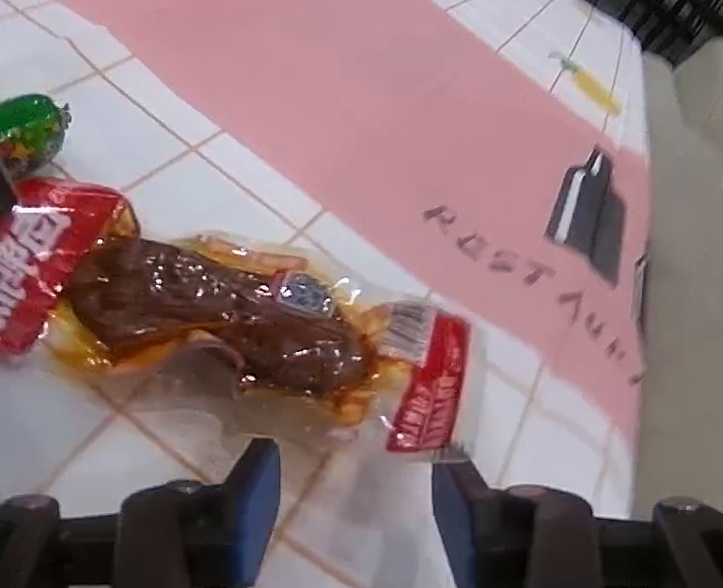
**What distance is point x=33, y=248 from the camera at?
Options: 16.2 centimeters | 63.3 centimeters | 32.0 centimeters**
16.2 centimeters

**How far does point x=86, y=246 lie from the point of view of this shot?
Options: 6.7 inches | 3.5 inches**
6.7 inches

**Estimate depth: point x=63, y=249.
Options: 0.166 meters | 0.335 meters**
0.166 meters

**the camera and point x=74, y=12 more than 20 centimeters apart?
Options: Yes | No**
Yes

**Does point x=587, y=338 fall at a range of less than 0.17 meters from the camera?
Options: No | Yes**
No

